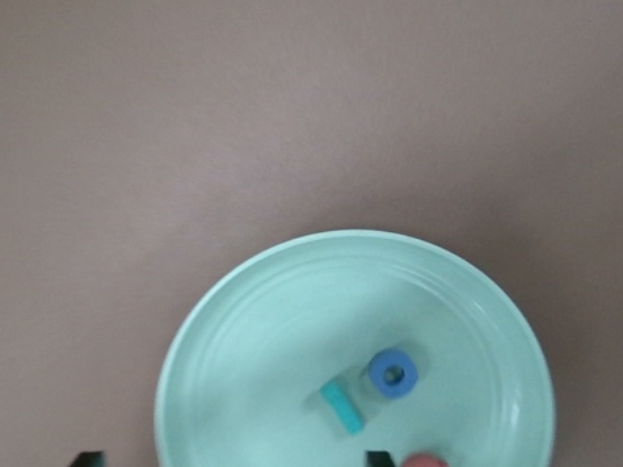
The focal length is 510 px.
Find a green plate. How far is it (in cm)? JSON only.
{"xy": [239, 390], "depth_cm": 27.4}
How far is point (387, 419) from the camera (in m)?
0.273
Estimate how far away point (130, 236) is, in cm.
27.4
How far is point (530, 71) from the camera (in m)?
0.253
